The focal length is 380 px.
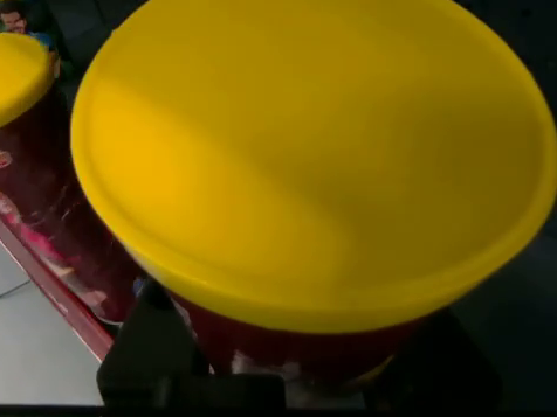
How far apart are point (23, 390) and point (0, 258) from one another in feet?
1.639

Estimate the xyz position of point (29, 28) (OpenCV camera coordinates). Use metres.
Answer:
(-0.285, -0.207, 0.413)

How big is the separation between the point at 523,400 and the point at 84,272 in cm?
28.4

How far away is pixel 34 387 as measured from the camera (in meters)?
1.106

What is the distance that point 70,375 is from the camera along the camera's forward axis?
3.660 feet

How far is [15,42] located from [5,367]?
4.532ft

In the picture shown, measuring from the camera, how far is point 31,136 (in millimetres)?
137

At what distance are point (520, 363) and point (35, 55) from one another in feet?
1.094

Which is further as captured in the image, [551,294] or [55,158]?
[551,294]

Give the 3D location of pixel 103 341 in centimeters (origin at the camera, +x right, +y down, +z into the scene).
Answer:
(-13.7, 10.5, 28.8)

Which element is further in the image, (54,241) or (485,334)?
(485,334)

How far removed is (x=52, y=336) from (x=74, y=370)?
0.484 ft

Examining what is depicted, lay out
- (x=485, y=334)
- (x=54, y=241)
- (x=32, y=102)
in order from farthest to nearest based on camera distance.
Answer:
(x=485, y=334)
(x=54, y=241)
(x=32, y=102)

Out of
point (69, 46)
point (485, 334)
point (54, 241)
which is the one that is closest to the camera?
point (54, 241)

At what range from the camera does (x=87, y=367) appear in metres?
1.119

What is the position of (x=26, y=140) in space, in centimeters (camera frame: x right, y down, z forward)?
(-9.5, -2.6, 13.6)

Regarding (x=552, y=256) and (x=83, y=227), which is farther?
(x=552, y=256)

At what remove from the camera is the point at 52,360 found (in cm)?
114.2

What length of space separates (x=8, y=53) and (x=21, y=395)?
4.340 ft

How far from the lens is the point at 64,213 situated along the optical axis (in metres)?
0.167

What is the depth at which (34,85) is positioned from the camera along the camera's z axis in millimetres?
132

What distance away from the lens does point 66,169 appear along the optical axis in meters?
0.158

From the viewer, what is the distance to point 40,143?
0.141 metres
